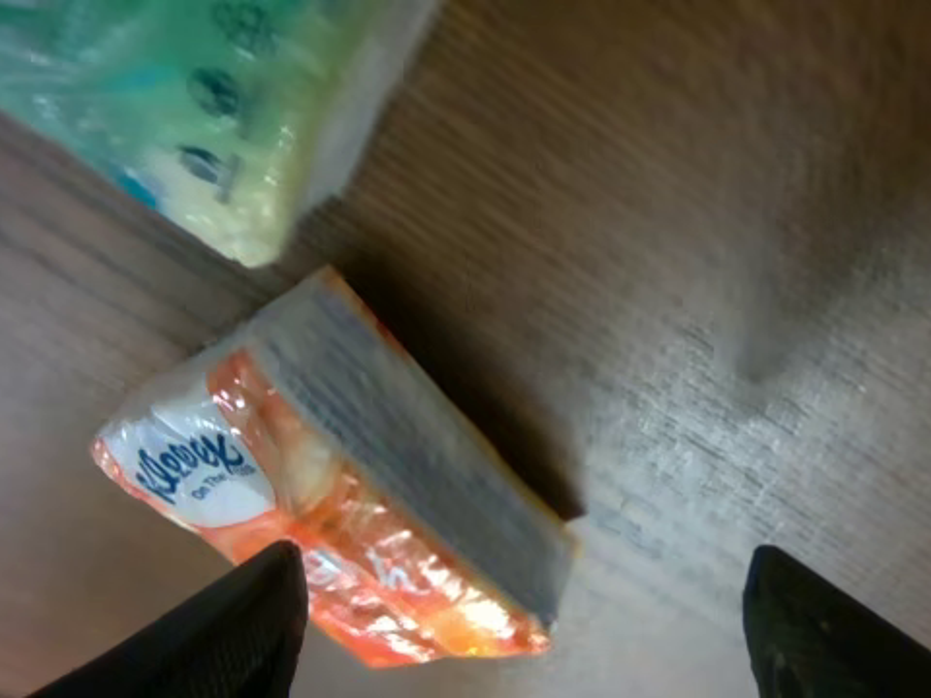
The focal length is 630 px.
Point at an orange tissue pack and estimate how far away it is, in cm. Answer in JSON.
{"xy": [363, 512], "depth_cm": 9.2}
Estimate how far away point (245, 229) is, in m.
0.07
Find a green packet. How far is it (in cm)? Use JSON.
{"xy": [200, 97], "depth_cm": 5.8}
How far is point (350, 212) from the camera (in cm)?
9.6
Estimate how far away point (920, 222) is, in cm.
7.9
